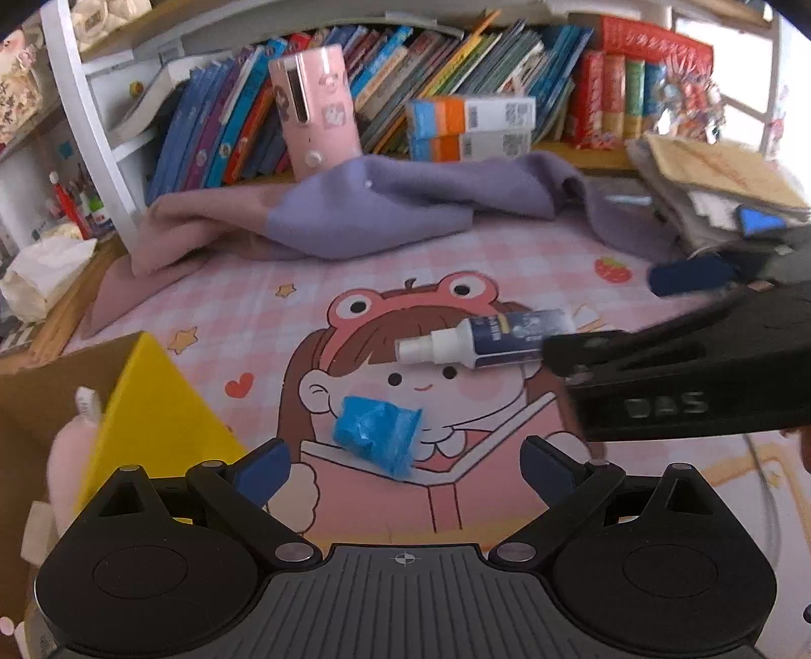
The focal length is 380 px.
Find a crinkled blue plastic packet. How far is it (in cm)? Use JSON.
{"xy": [378, 436], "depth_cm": 20.6}
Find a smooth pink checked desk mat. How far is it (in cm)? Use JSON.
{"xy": [532, 264], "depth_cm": 32.1}
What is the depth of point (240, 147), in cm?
41.9
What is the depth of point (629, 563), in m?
0.05
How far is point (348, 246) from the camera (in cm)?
33.6
